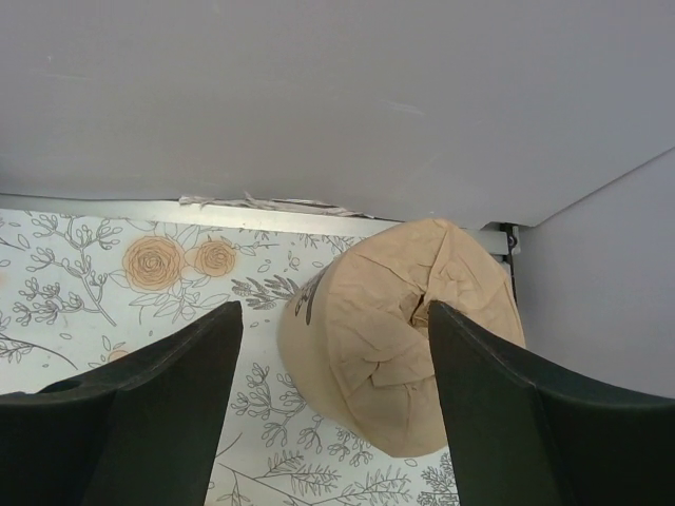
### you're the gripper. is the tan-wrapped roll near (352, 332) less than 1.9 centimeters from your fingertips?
No

